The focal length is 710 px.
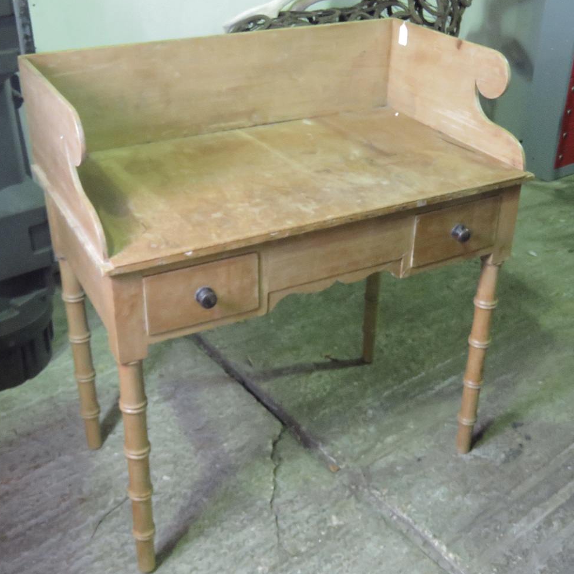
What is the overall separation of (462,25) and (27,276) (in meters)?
2.86

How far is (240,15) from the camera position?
2.56 metres

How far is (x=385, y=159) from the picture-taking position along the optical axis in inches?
65.1

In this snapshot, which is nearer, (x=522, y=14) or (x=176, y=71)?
(x=176, y=71)

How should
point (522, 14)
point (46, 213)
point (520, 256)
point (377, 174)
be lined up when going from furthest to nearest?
point (522, 14), point (520, 256), point (46, 213), point (377, 174)

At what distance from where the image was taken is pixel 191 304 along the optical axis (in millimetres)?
1342

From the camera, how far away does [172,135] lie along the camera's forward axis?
1746 mm

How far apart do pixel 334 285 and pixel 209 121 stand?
1217 mm

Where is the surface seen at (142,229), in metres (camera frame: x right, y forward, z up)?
(-0.27, 1.32, 0.11)

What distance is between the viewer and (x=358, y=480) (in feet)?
6.23

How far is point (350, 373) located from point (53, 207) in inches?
43.3

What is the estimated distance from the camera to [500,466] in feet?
6.41

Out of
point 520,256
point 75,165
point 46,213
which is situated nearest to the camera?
point 75,165

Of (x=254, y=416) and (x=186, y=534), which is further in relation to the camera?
(x=254, y=416)

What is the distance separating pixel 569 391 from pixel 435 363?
421 millimetres

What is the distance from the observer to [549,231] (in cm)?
336

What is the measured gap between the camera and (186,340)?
2.48 meters

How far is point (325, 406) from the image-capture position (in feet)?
7.10

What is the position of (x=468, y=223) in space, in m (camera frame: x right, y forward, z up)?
(0.41, 1.61, 0.14)

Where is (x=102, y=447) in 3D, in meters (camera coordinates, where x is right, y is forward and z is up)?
(-0.52, 2.00, -0.45)

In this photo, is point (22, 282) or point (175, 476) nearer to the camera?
point (175, 476)

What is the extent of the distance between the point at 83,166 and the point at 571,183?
3.18 metres

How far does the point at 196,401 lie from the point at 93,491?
437mm
